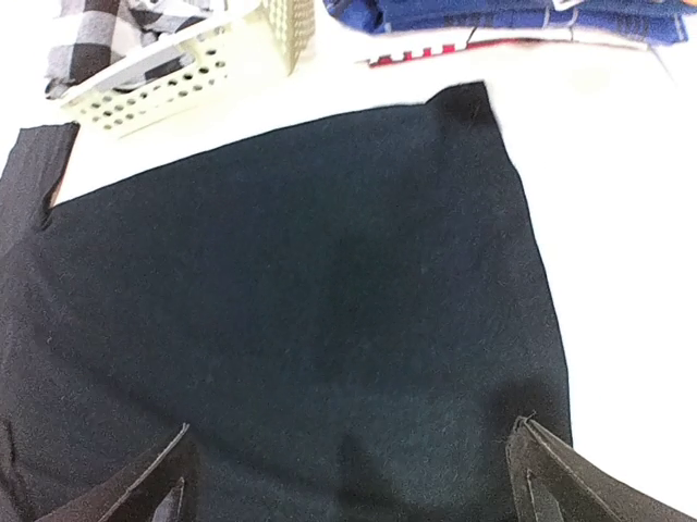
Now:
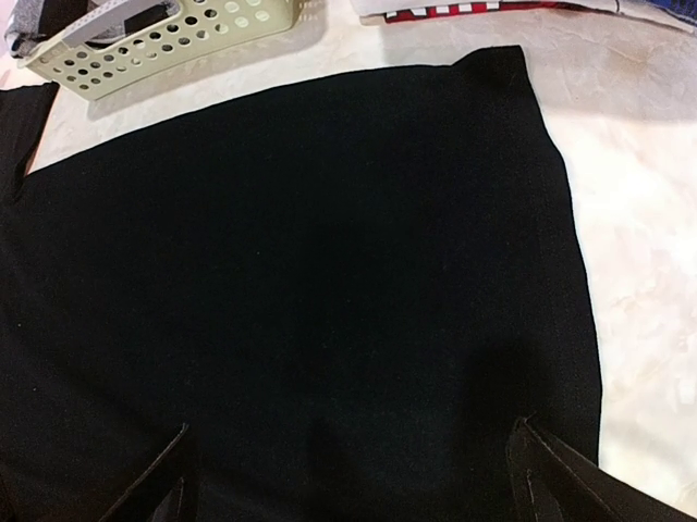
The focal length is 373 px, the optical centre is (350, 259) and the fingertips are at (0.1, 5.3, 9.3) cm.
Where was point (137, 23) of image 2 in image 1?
[157, 72]
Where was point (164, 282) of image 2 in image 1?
[188, 294]
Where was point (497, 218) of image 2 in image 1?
[465, 229]
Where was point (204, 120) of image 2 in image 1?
[218, 157]
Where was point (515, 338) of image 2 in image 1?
[488, 329]
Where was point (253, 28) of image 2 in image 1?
[256, 76]
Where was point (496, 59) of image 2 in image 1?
[462, 96]
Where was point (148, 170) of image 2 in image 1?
[170, 200]
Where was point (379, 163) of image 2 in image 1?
[367, 188]
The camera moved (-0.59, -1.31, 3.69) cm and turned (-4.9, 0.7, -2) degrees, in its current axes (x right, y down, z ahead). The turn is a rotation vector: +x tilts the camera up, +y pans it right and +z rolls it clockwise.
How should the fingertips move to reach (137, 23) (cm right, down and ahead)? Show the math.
Match in image 1: (157, 72)
Lens distortion: too large to triangulate
Depth by eye ≈ 17.8 cm
Right of the camera ≈ -13.7 cm
Down from the camera ≈ -15.2 cm
Offset = (right, down, depth) - fingertips = (-13.7, -15.2, 17.8) - (0.1, 5.3, 9.3) = (-13.8, -20.5, 8.5) cm
Would the fingertips close on that exact spot? no
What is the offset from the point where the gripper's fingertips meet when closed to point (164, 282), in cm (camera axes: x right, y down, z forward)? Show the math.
Match in image 1: (188, 294)
Lens distortion: large, but it mostly cancels out here
Corrected for the turn = (188, 294) rotated by (4.9, -0.7, 2) degrees = (183, 256)
Parallax in y = 256 - 282 = -26 px
Pixels from centre = 256 - 259 = -3 px
Depth = (focal length · move down - pixels from centre · move ahead) / parallax = (373 · (-1.31) - (-3) · 3.69) / (-26) = (-488.63 - (-11.07)) / (-26) = -477.56 / (-26) = 18.4 cm
Right of the camera ≈ -10.0 cm
Down from the camera ≈ 1.2 cm
Offset = (right, down, depth) - fingertips = (-10.0, 1.2, 18.4) - (0.1, 5.3, 9.3) = (-10.1, -4.1, 9.1) cm
Would the fingertips close on that exact spot? no
